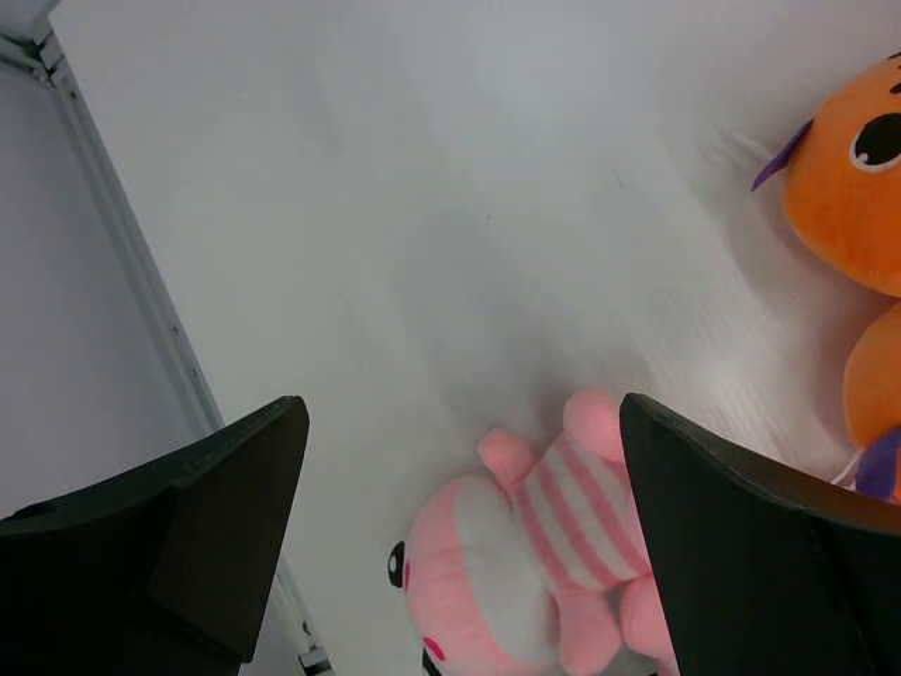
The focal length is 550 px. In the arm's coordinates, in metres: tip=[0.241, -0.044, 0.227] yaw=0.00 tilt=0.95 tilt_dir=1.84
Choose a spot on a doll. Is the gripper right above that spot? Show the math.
Doll: pixel (528, 592)
Spot straight below the gripper: (582, 380)
Offset right in the picture ≈ -0.018 m
Offset up in the picture ≈ -0.108 m
Picture right, in the arm's axes = (cos(yaw), sin(yaw)) = (cos(0.00), sin(0.00)) = (1.000, 0.000)
Picture up, in the arm's axes = (-sin(yaw), cos(yaw)) = (0.000, 1.000)
Move = offset right × picture right + offset up × picture up = -0.018 × (1.000, 0.000) + (-0.108) × (0.000, 1.000) = (-0.018, -0.108) m
New position = tip + move = (0.241, -0.044) + (-0.018, -0.108) = (0.223, -0.152) m
Distance to move = √((-0.018)² + (-0.108)²) = 0.109 m
Lined up (within 0.02 m)? 0.109 ≥ 0.02, so no
